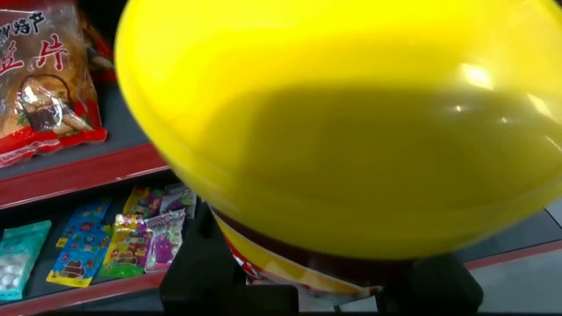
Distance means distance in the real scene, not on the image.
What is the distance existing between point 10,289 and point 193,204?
458 millimetres

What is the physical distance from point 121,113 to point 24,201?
16.6 cm

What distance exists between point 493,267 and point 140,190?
1.202m

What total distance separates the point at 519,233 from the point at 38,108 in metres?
1.317

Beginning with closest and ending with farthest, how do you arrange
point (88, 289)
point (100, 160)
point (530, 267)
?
point (100, 160), point (88, 289), point (530, 267)

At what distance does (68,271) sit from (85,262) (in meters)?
0.037

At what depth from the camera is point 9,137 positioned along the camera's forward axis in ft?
1.171

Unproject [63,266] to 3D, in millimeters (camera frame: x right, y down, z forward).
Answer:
(-528, 256, 676)

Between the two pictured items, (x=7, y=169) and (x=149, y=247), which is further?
(x=149, y=247)

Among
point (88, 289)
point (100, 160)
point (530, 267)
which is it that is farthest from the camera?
point (530, 267)

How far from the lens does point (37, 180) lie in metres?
0.355

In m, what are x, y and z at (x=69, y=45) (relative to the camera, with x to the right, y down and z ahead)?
(-0.285, -0.153, 0.377)

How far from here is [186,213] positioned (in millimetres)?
728

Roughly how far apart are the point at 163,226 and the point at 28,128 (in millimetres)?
398

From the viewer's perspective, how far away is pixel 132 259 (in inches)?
26.37

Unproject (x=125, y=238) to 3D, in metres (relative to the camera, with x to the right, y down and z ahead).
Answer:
(-0.394, 0.195, 0.704)

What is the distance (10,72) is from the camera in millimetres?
358

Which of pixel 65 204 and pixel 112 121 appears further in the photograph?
pixel 65 204

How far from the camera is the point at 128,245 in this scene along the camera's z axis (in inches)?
27.21

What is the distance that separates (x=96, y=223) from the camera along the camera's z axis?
0.750m

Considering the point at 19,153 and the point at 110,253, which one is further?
the point at 110,253

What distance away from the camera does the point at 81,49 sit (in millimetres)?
396

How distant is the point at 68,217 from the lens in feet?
2.576
